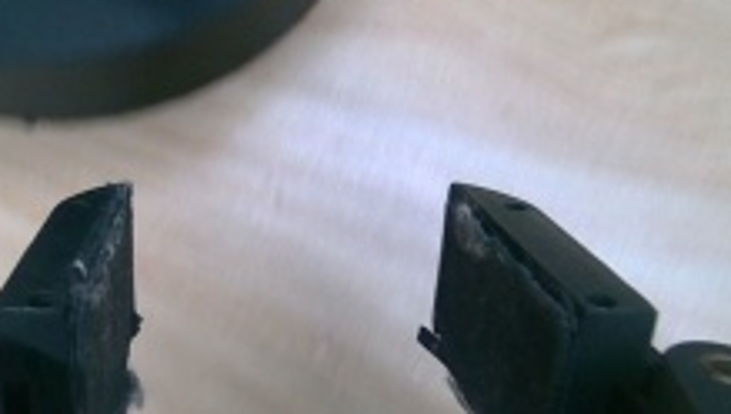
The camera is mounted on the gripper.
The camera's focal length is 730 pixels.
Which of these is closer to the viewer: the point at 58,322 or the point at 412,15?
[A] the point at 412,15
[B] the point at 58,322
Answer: B
